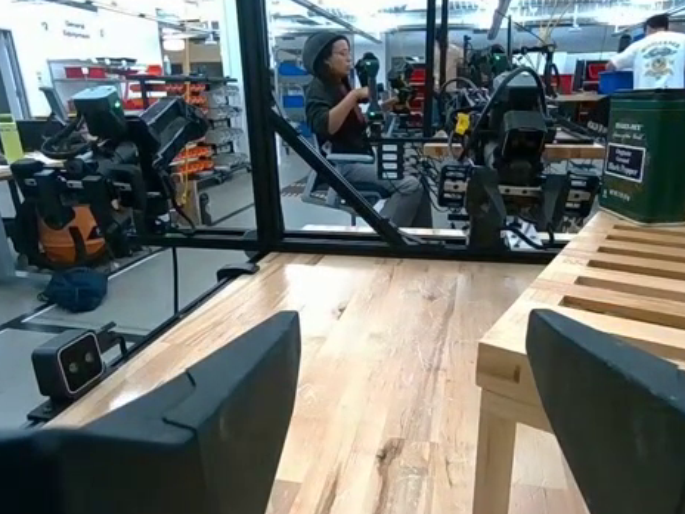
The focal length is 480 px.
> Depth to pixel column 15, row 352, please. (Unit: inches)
Somewhere near 85.1in.
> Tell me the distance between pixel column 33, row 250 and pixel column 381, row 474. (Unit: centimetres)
The distance is about 302.0cm.
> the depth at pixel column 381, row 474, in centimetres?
It's 33.0cm away.
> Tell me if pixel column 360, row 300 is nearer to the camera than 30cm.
No
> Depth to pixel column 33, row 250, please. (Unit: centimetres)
277.7cm.
